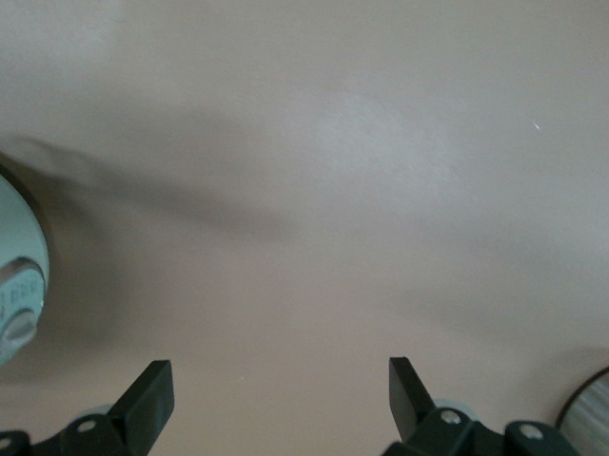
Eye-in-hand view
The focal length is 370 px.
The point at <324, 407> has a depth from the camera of 48 cm.
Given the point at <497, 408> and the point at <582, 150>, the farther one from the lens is the point at <497, 408>.
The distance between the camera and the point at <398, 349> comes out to 47 cm.
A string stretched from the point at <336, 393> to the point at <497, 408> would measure 24 cm.
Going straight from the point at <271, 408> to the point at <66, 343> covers 26 cm.
